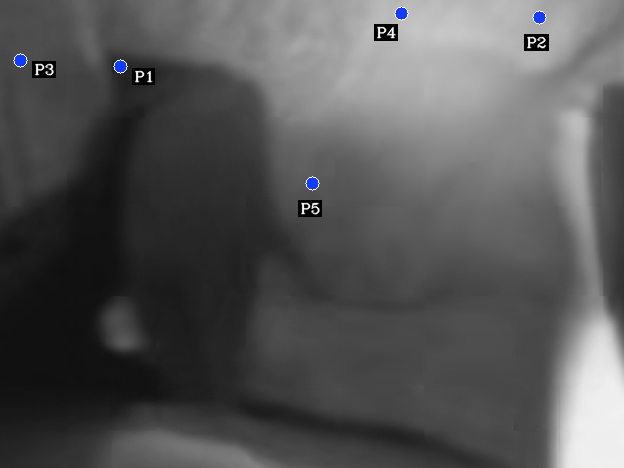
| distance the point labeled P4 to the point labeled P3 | 5.5cm |
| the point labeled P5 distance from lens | 11.7cm |
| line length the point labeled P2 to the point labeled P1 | 6.1cm |
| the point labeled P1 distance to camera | 11.4cm |
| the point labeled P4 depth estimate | 10.7cm |
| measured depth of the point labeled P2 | 10.5cm |
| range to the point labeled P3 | 11.6cm |
